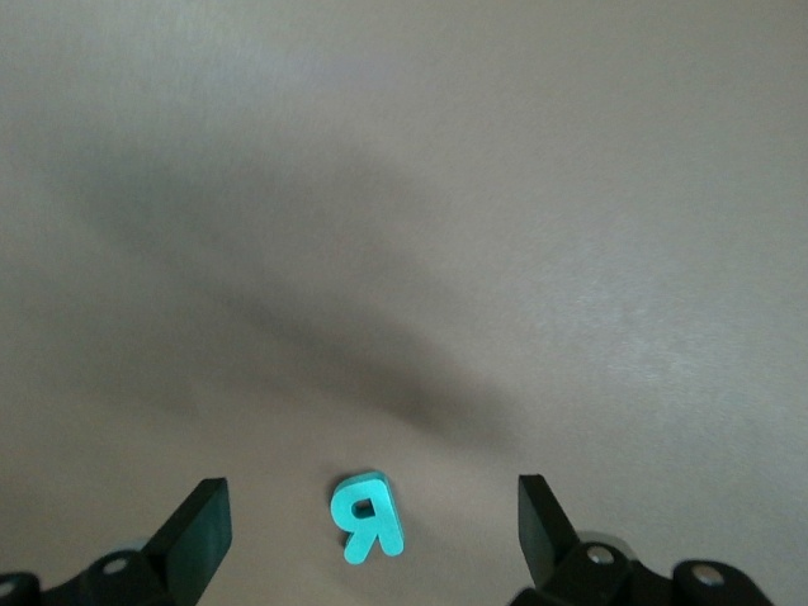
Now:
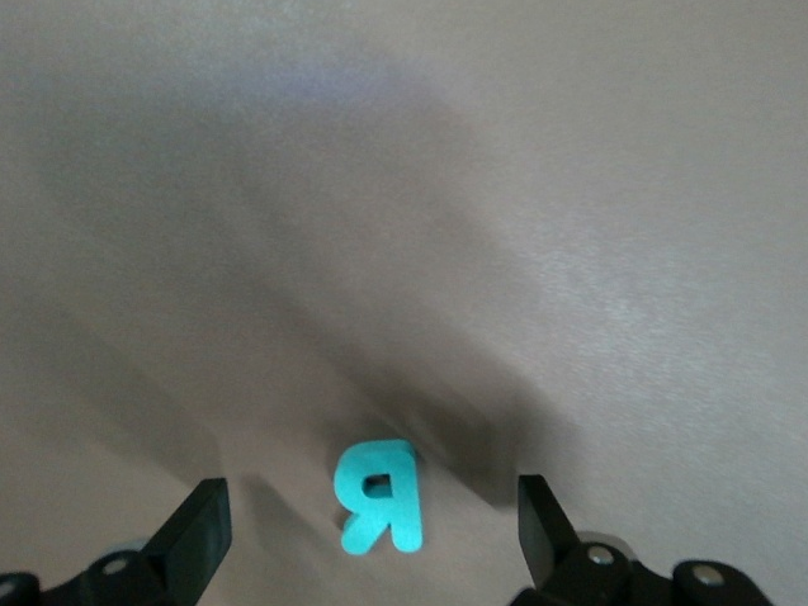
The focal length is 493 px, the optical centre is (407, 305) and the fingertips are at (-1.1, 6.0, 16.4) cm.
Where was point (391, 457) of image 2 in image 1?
[372, 485]
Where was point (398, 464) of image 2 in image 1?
[377, 490]
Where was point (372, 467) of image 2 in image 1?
[358, 495]
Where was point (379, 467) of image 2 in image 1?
[364, 493]
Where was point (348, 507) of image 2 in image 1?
[343, 528]
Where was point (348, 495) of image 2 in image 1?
[342, 518]
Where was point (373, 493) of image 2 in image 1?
[362, 515]
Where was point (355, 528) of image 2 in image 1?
[352, 543]
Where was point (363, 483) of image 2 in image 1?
[352, 508]
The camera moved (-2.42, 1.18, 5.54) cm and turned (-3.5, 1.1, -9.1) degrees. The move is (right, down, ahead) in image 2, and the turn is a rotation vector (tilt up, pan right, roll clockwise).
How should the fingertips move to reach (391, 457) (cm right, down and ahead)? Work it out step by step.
Same point in image 1: (372, 485)
Lens distortion: small
With the camera's turn undone = (372, 485) rotated by (3.5, -1.1, 9.1) degrees = (338, 444)
Shift in x = 338 - 391 = -53 px
Pixels from centre = 338 - 407 = -69 px
Depth = (focal length · move right - pixels from centre · move ahead) / shift = (493 · (-2.42) - (-69) · 5.54) / (-53) = (-1193.06 - (-382.26)) / (-53) = -810.8 / (-53) = 15.3 cm
Right of the camera = (x - centre x) · depth / focal length = (391 - 407) · 15.3 / 493 = -0.5 cm
Down from the camera = (y - centre y) · depth / focal length = (457 - 305) · 15.3 / 493 = 4.7 cm
From the fingertips = (right, down, depth) - fingertips = (-0.5, 4.7, 15.3) - (-1.1, 6.0, 16.4) = (0.6, -1.3, -1.1) cm
If I closed now, would that point be between the fingertips? maybe
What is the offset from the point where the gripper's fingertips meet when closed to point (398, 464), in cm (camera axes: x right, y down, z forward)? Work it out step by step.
Same point in image 1: (377, 490)
Lens distortion: small
With the camera's turn undone = (377, 490) rotated by (3.5, -1.1, 9.1) degrees = (342, 449)
Shift in x = 342 - 398 = -56 px
Pixels from centre = 342 - 407 = -65 px
Depth = (focal length · move right - pixels from centre · move ahead) / shift = (493 · (-2.42) - (-65) · 5.54) / (-56) = (-1193.06 - (-360.1)) / (-56) = -832.96 / (-56) = 14.9 cm
Right of the camera = (x - centre x) · depth / focal length = (398 - 407) · 14.9 / 493 = -0.3 cm
Down from the camera = (y - centre y) · depth / focal length = (464 - 305) · 14.9 / 493 = 4.8 cm
From the fingertips = (right, down, depth) - fingertips = (-0.3, 4.8, 14.9) - (-1.1, 6.0, 16.4) = (0.8, -1.2, -1.5) cm
If I closed now, would that point be between the fingertips? maybe
